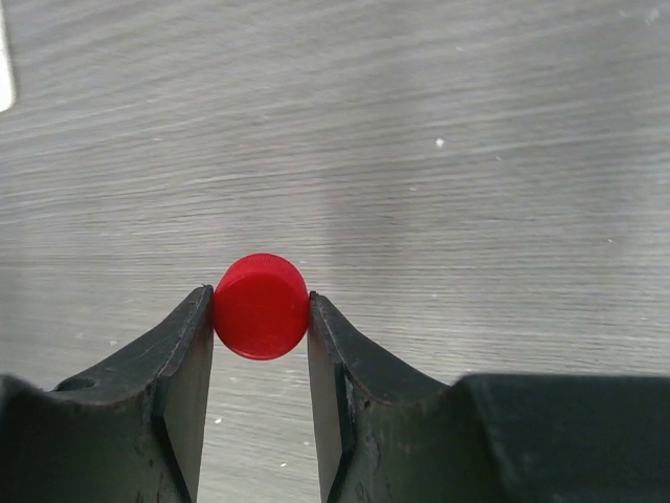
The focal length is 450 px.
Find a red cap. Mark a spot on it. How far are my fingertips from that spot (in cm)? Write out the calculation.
Where the fingertips would meet: at (260, 304), depth ≈ 14.9 cm
Red cap: at (262, 299), depth ≈ 13.5 cm
Forward = object depth − fingertip depth = 13.5 − 14.9 = -1.4 cm
Right of the fingertips ≈ 0.1 cm
Down from the fingertips ≈ -0.3 cm
Distance = √(forward² + right² + down²) = √((-1.4)² + 0.1² + (-0.3)²) = 1.4 cm
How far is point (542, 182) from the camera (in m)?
0.194
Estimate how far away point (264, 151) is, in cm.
24.9
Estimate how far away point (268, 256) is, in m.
0.144
